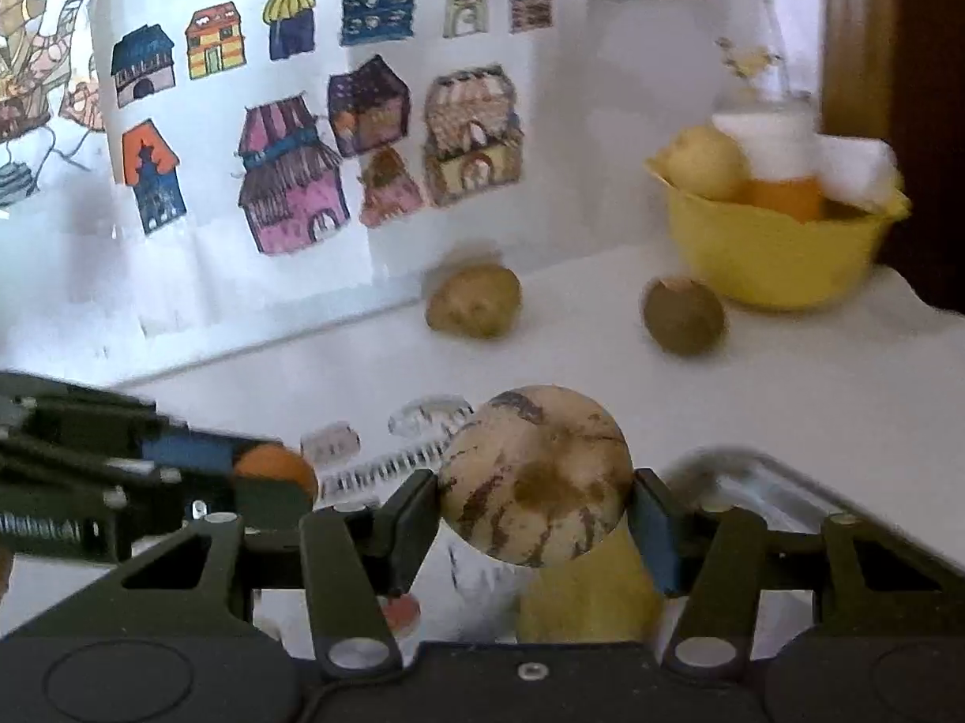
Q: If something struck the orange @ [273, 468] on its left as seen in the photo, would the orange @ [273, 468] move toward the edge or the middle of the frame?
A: the middle
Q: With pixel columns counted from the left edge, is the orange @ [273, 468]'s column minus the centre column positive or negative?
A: negative
